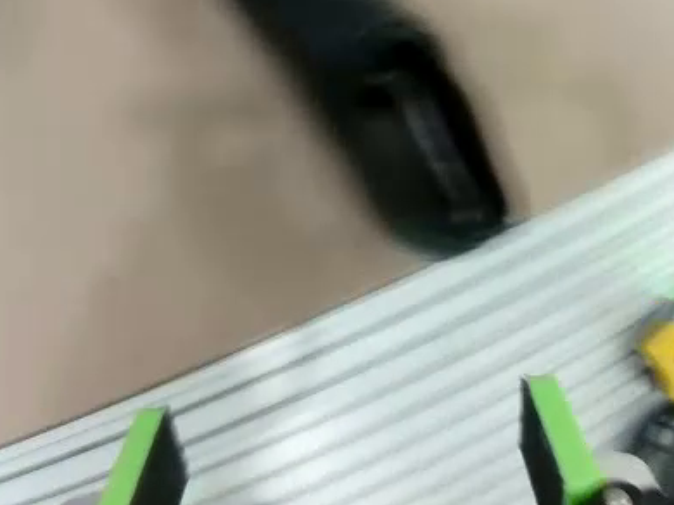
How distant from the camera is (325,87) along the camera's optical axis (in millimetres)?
295

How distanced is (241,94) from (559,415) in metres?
0.28

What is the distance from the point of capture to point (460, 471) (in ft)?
1.96

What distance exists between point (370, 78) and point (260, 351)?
300 millimetres

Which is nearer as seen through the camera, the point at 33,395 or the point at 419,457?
the point at 33,395

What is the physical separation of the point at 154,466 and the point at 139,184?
0.25 m

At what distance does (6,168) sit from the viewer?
12.79 inches

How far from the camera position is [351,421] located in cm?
55.7

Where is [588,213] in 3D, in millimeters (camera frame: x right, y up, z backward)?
(248, 37, -586)

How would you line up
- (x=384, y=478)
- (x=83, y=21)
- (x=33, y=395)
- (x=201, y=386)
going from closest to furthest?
1. (x=83, y=21)
2. (x=33, y=395)
3. (x=201, y=386)
4. (x=384, y=478)

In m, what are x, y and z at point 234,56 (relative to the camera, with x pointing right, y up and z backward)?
(-0.060, 0.114, -0.349)

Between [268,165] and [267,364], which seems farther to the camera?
[267,364]

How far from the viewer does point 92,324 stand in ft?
1.15

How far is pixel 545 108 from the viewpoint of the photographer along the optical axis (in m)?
0.41

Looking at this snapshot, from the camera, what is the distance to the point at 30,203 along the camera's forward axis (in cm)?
33.2

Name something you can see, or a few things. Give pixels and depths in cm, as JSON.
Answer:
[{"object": "lone loafer", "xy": [363, 109], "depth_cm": 29.4}]

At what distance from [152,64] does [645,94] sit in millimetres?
352

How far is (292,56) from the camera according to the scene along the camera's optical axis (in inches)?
12.61
